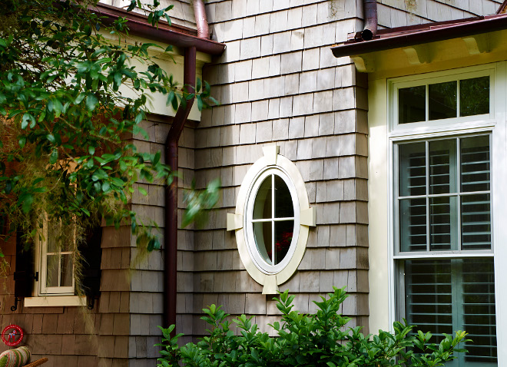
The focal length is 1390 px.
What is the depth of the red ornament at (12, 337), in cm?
1272.6
